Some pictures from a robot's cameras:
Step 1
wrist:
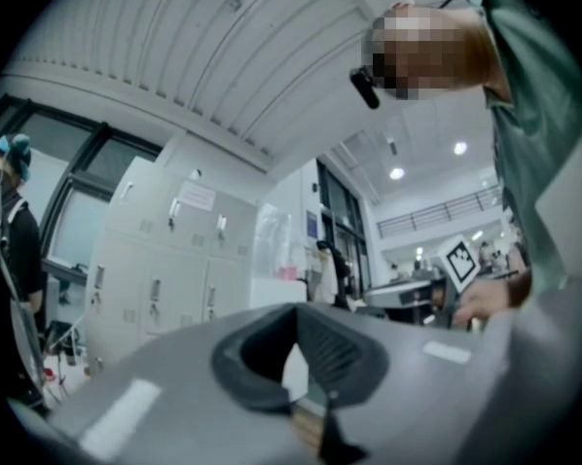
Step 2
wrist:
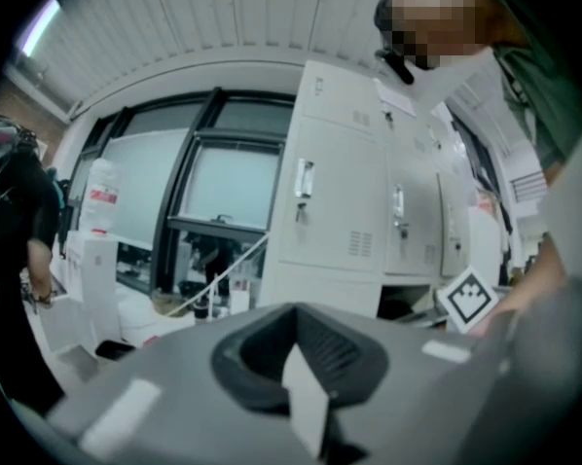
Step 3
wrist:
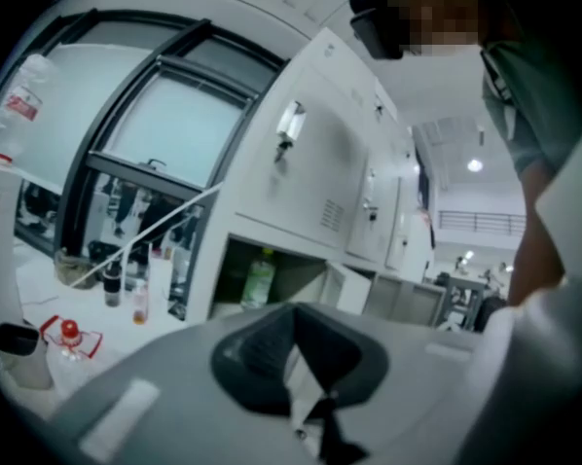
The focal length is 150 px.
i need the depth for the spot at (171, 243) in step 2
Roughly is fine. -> 1.1 meters
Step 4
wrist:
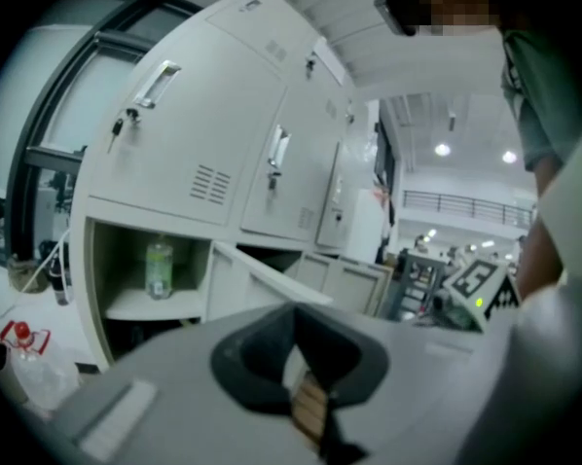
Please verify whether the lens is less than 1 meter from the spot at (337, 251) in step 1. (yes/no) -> no
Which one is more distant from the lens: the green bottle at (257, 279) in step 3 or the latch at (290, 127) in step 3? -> the green bottle
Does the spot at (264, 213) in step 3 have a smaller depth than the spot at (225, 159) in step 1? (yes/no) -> yes
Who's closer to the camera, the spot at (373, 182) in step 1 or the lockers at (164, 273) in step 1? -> the lockers at (164, 273) in step 1
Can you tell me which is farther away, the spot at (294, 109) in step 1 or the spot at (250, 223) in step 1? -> the spot at (294, 109) in step 1
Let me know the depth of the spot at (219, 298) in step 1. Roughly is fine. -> 0.8 meters
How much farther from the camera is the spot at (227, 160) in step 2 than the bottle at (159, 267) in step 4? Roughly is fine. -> 0.9 meters
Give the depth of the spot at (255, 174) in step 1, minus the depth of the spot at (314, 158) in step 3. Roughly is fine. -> 1.5 meters
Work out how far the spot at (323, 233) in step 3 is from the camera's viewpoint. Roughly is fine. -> 0.3 meters
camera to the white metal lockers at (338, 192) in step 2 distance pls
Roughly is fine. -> 0.4 meters
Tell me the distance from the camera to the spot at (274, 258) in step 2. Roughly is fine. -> 0.3 meters
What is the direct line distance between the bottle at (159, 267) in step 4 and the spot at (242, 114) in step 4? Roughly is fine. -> 0.4 meters
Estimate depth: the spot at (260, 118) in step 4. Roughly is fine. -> 0.3 meters
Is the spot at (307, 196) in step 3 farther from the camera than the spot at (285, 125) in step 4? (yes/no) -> no
